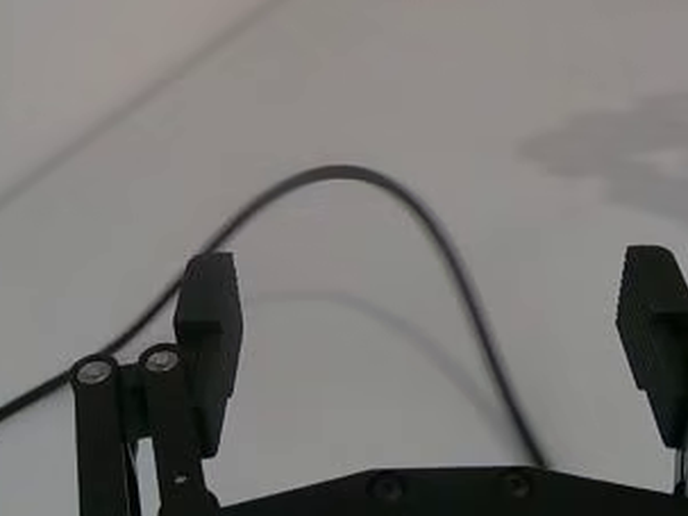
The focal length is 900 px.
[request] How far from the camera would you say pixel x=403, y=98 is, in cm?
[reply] About 46.6 cm
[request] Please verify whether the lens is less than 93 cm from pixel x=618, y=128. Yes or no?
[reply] Yes
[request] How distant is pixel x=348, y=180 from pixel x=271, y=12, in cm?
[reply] About 20.1 cm
